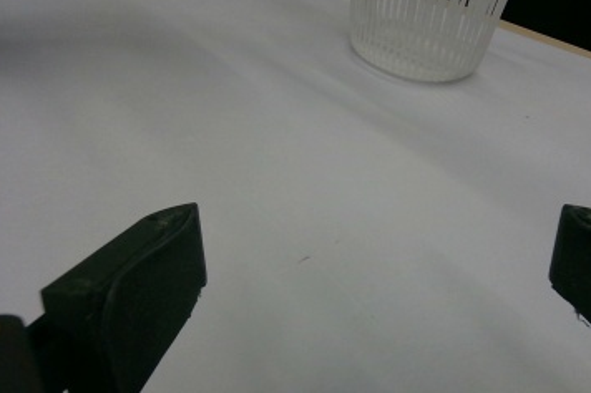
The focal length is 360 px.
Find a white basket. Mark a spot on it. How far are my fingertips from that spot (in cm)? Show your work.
Where the fingertips would meet: at (374, 214), depth ≈ 11.2 cm
White basket: at (420, 33), depth ≈ 27.9 cm
Forward = object depth - fingertip depth = 27.9 - 11.2 = 16.7 cm
Right of the fingertips ≈ 4.9 cm
Down from the fingertips ≈ -13.0 cm
Distance = √(forward² + right² + down²) = √(16.7² + 4.9² + (-13.0)²) = 21.7 cm
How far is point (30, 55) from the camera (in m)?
0.295
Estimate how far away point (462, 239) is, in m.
0.188
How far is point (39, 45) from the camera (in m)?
0.309
